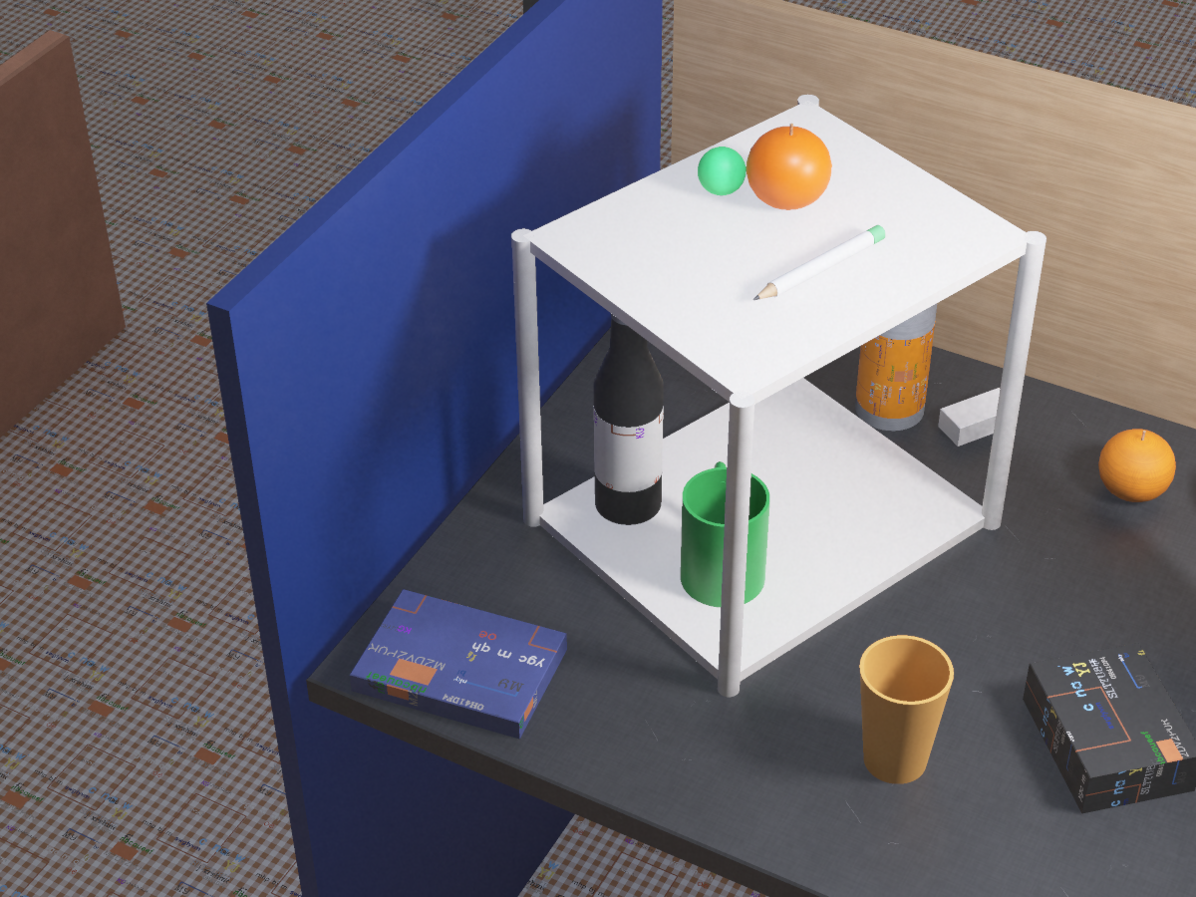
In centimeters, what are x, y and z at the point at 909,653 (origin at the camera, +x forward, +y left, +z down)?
(169.4, -24.4, 16.0)

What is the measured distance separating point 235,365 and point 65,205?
157.9 cm

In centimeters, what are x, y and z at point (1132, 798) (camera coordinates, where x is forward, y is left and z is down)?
(169.1, -41.8, 27.4)

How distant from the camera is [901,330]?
1.95 meters

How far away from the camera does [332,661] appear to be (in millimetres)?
1817

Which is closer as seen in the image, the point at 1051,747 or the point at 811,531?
the point at 1051,747

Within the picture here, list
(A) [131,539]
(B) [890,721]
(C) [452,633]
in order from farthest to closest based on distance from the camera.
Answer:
(A) [131,539]
(C) [452,633]
(B) [890,721]

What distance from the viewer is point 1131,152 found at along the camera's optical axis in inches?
75.59

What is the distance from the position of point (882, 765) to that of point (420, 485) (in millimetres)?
487

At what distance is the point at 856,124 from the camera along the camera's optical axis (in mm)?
2047

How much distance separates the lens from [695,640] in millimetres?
1815

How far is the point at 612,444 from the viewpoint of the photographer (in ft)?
6.11

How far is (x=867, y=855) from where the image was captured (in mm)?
1661

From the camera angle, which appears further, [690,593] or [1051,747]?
[690,593]

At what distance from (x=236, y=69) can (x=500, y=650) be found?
2.27m

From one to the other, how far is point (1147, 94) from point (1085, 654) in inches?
87.06

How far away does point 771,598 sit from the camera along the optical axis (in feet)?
6.07
